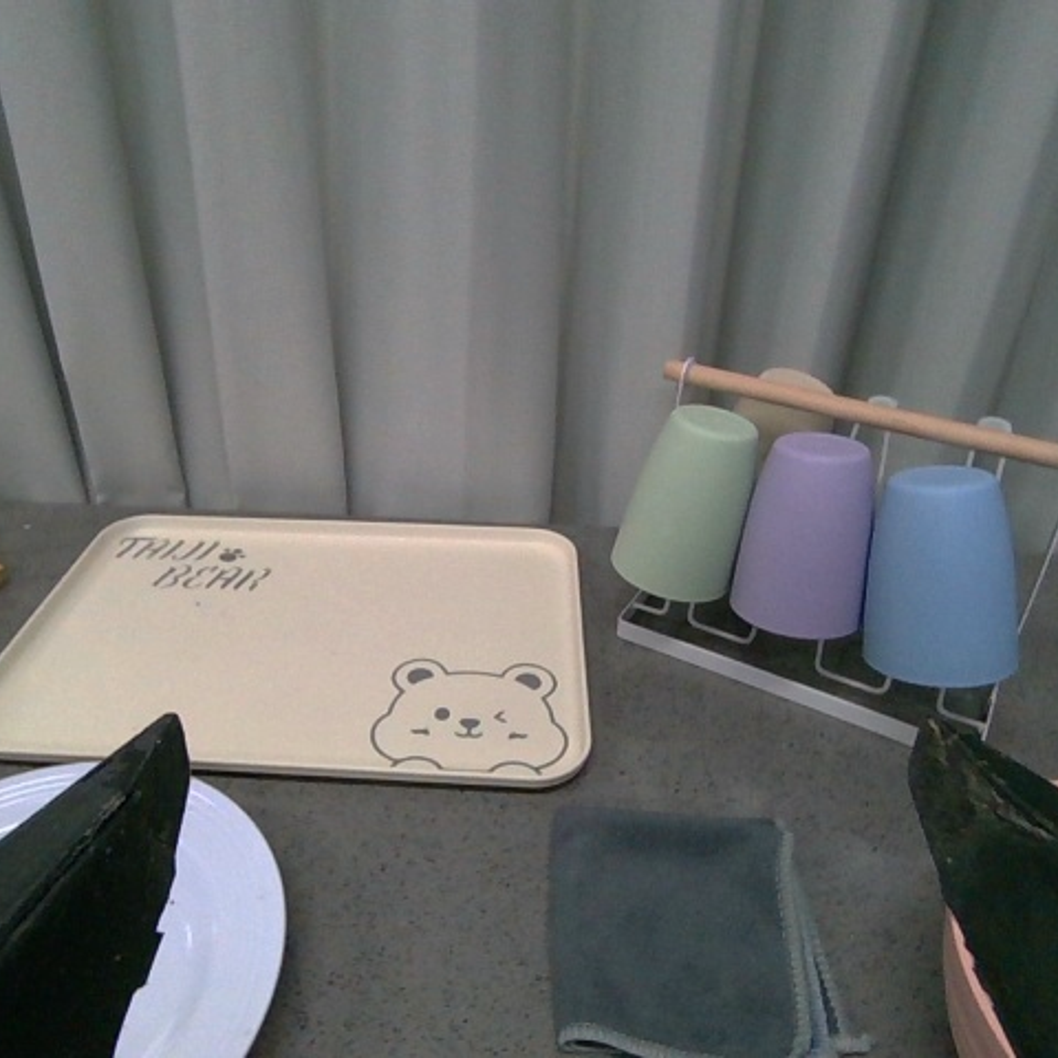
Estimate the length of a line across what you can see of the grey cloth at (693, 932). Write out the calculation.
Real size ≈ 12.1 cm
Edges: (549, 932), (814, 932)
Size in the image = 814 - 549 = 265 px
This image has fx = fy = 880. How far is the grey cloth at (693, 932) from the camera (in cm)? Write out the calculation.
Depth = focal length × real size / size in the image = 880 × 12.1 / 265 = 40.2 cm
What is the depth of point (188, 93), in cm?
57.2
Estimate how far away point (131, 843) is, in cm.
8.6
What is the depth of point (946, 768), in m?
0.092
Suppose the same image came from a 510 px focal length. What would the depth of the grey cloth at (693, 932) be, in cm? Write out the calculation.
Depth = focal length × real size / size in the image = 510 × 12.1 / 265 = 23.3 cm
